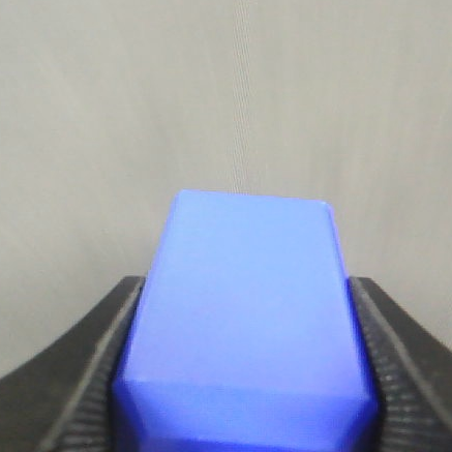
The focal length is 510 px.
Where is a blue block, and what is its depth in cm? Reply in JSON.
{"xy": [243, 359], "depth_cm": 8.7}
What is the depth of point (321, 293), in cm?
10.6
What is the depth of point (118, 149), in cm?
32.9
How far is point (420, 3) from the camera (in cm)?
34.8
